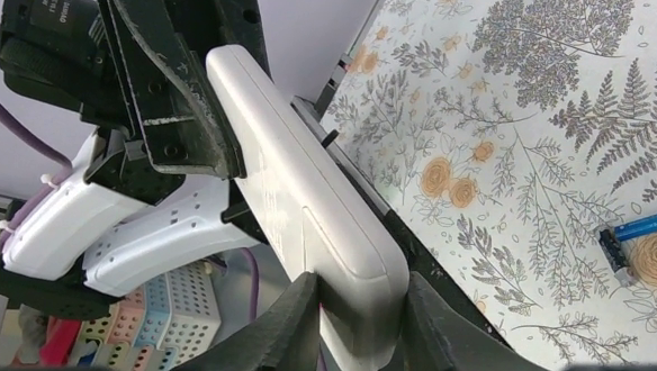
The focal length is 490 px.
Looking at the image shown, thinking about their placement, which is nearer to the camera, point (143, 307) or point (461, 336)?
point (461, 336)

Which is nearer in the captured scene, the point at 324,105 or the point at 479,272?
the point at 479,272

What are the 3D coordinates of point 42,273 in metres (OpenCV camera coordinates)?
(-0.277, 0.086, 0.484)

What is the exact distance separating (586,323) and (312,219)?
0.821ft

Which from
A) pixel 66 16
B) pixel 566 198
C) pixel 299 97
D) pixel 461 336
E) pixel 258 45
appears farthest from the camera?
pixel 299 97

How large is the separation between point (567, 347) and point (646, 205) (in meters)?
0.104

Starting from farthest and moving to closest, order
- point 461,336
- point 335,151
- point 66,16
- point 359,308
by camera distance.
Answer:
1. point 335,151
2. point 66,16
3. point 359,308
4. point 461,336

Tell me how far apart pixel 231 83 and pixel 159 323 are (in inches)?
24.16

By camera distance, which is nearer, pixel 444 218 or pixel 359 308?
pixel 359 308

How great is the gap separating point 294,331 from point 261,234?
365mm

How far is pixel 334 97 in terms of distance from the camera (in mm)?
665

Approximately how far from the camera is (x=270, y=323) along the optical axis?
100mm

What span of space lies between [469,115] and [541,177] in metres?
0.106

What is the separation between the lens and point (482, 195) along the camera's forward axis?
0.402 m

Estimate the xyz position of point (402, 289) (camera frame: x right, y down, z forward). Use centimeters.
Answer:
(1.8, 2.6, 11.9)

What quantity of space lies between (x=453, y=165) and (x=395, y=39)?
213 mm

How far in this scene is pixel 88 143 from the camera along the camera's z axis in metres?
0.405

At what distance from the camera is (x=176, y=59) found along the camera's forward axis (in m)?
0.209

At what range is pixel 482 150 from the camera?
417mm

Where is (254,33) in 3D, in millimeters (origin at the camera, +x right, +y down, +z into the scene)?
(-33, -70, 232)

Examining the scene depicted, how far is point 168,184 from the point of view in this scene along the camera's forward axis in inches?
15.31

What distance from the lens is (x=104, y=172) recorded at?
372mm

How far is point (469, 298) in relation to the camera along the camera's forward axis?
0.380m
